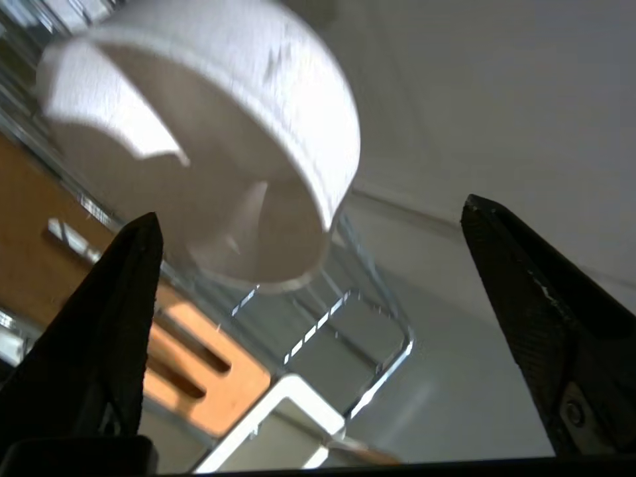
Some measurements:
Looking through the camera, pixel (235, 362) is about 20.1 centimeters away.
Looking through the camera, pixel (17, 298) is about 14.4 centimeters away.
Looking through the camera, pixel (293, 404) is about 23.5 centimeters away.
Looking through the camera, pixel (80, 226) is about 14.8 centimeters away.
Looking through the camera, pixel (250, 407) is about 21.7 centimeters away.
